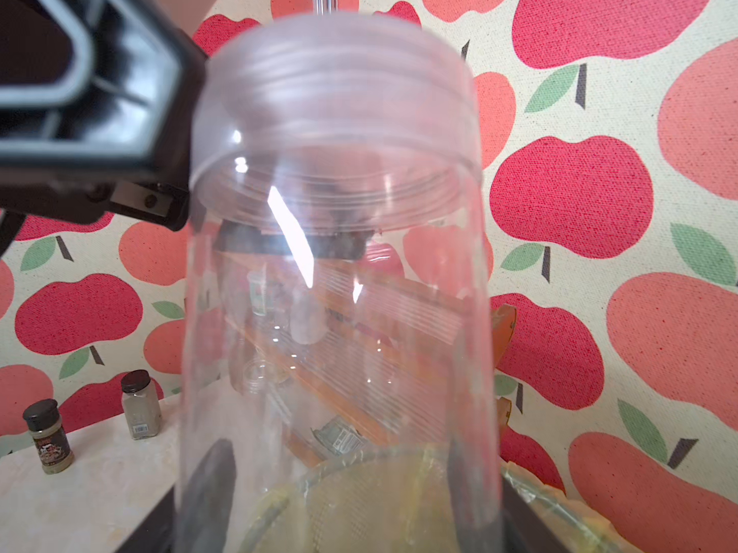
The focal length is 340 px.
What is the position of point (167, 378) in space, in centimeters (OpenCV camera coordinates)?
(-44.4, 20.7, 71.5)

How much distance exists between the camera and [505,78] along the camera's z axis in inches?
18.69

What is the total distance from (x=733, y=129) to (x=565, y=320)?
9.37 inches

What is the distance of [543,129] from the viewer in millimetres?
454

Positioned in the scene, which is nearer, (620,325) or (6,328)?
(620,325)

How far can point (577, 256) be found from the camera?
454mm

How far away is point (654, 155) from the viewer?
0.381 m

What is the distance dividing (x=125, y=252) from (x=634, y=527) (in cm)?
86.2

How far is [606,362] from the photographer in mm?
455

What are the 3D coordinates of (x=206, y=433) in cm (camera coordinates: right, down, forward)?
(-3.0, 2.6, 6.0)

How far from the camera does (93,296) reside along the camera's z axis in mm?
584

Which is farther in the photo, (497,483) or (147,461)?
(147,461)

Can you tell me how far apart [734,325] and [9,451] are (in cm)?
106.5

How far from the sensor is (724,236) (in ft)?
1.179

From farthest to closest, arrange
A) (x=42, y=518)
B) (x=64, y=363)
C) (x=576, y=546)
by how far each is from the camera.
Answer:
(x=64, y=363)
(x=42, y=518)
(x=576, y=546)

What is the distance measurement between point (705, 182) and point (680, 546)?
1.256 ft

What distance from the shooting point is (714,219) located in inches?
14.22

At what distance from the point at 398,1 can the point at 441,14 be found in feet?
0.333

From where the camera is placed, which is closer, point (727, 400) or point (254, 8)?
point (727, 400)

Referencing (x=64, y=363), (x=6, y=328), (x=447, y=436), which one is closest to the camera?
(x=447, y=436)

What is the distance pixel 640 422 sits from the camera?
1.451 ft

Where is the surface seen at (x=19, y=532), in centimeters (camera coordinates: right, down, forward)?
(-47.7, 32.6, 43.0)

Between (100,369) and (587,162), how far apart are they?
863 millimetres
